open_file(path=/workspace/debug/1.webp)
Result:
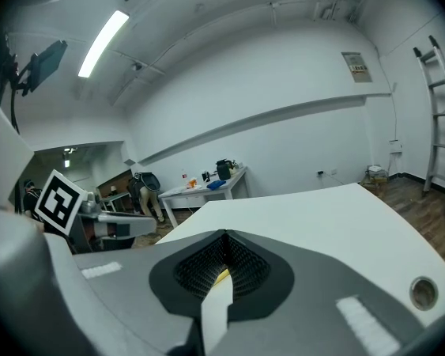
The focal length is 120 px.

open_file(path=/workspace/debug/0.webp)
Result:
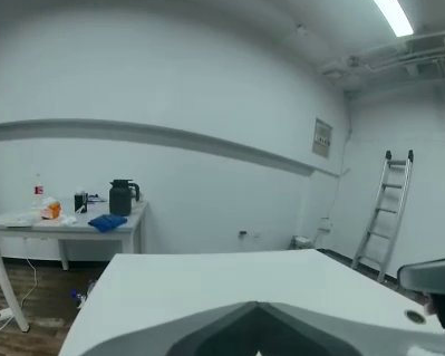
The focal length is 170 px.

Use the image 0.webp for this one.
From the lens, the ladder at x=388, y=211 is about 1.4 m away.
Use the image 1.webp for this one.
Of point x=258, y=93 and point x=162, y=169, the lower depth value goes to point x=258, y=93.
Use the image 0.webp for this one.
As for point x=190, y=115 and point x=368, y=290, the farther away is point x=190, y=115.
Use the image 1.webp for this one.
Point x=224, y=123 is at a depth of 1.7 m.
